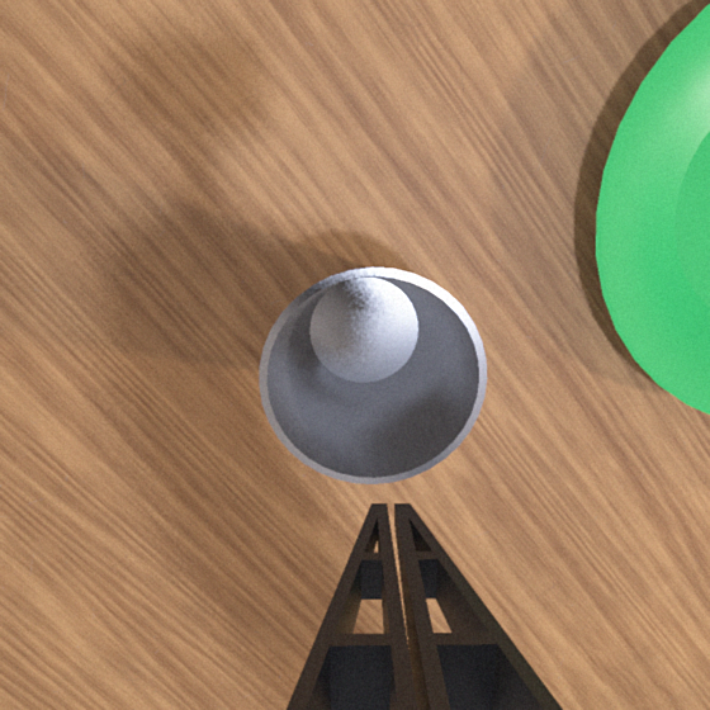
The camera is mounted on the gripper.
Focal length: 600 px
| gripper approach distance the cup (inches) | 7 |
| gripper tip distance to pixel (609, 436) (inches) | 9 |
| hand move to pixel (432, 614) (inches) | right 2; down 7; forward 7 |
